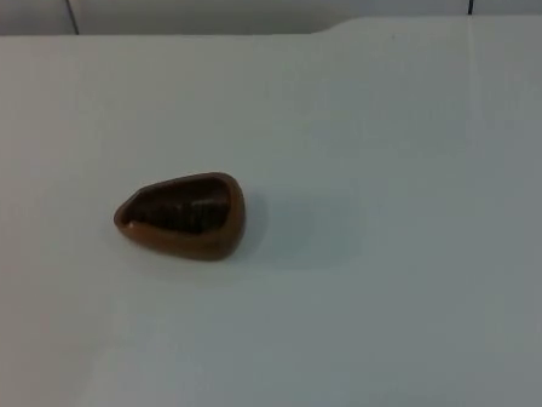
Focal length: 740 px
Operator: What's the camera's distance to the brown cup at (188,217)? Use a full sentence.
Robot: The distance between the lens and the brown cup at (188,217) is 53.6 centimetres.
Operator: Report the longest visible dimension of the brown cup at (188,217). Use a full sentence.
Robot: From one end to the other, the brown cup at (188,217) is roughly 9.4 centimetres.
